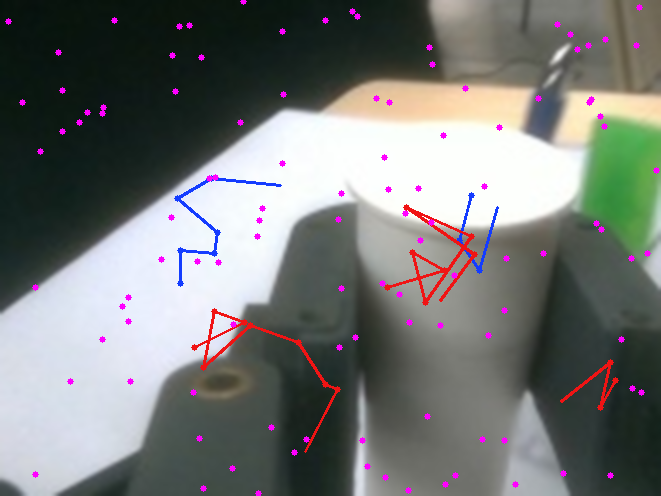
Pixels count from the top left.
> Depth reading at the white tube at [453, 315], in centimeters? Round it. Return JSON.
{"answer_cm": 8}
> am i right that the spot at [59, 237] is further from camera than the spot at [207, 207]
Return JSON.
{"answer": true}
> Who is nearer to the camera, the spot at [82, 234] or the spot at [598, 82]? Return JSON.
{"answer": "spot at [82, 234]"}
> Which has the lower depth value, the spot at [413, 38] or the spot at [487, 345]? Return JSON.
{"answer": "spot at [487, 345]"}
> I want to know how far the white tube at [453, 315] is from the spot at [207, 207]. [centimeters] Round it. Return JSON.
{"answer_cm": 45}
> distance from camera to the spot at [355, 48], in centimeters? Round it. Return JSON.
{"answer_cm": 141}
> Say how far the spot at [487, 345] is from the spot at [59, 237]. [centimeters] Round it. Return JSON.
{"answer_cm": 108}
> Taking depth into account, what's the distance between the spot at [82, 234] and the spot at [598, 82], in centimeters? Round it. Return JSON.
{"answer_cm": 137}
